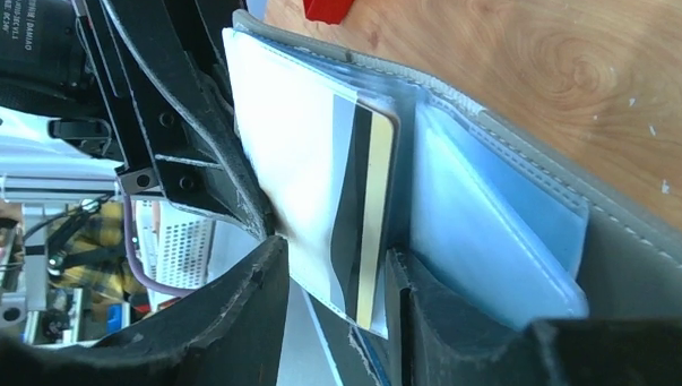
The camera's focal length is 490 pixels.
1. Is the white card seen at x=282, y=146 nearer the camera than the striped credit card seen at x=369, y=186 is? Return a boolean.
False
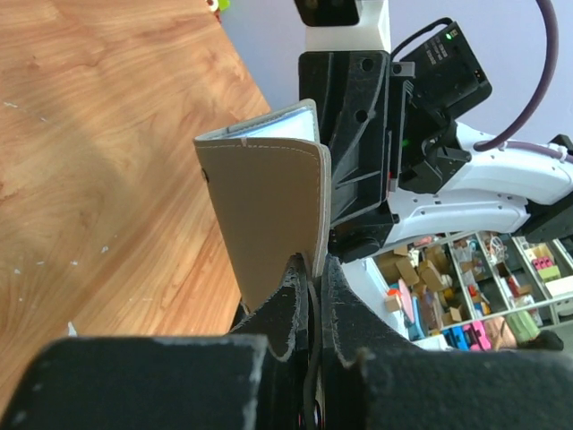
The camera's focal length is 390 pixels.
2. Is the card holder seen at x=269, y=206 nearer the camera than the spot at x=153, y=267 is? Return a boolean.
True
